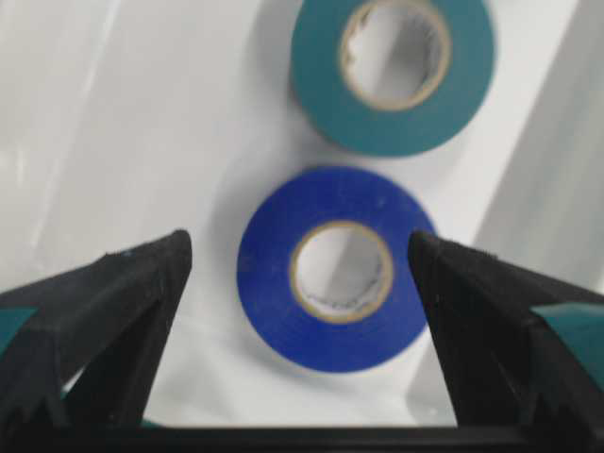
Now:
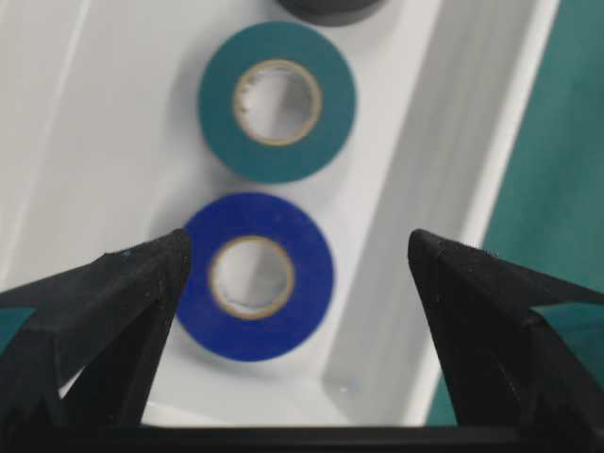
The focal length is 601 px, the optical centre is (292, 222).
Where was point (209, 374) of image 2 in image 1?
[274, 381]
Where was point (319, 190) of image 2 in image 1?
[426, 168]
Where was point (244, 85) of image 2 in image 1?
[355, 25]
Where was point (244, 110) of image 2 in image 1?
[351, 60]
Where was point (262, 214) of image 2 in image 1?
[362, 195]
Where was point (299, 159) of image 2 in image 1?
[415, 128]
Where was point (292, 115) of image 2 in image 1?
[405, 72]
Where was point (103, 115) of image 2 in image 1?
[166, 53]
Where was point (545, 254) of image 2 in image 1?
out of view
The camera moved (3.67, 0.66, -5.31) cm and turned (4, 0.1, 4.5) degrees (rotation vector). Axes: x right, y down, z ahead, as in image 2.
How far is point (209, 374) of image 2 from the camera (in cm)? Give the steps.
Match in image 1: (274, 381)
Lens distortion: small
Without the rotation = (274, 381) rotated by (-4, -0.1, -4.5) degrees = (287, 428)
Disparity in x = 287 - 209 = 78 px
Pixels from centre = 287 - 292 = -5 px
Depth = (focal length * move right - pixels from centre * move ahead) / disparity = (601 * 3.67 - (-5) * (-5.31)) / 78 = (2205.67 - 26.55) / 78 = 2179.12 / 78 = 27.9 cm
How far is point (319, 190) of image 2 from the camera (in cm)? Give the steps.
Match in image 1: (426, 168)
Lens distortion: small
Without the rotation = (426, 168) rotated by (-4, -0.1, -4.5) degrees = (421, 200)
Disparity in x = 421 - 319 = 102 px
Pixels from centre = 421 - 292 = 129 px
Depth = (focal length * move right - pixels from centre * move ahead) / disparity = (601 * 3.67 - 129 * (-5.31)) / 102 = (2205.67 - (-684.99)) / 102 = 2890.66 / 102 = 28.3 cm
